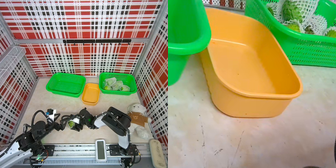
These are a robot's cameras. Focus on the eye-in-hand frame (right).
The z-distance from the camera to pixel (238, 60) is 50.1 cm.
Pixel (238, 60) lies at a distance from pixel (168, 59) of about 20.4 cm.
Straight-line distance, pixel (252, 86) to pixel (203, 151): 18.1 cm.
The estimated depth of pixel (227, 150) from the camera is 32.3 cm.
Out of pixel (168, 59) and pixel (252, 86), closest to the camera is pixel (168, 59).
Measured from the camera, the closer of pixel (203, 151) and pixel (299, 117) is pixel (203, 151).
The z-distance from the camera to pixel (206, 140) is 32.3 cm.
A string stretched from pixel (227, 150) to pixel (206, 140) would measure 3.4 cm.
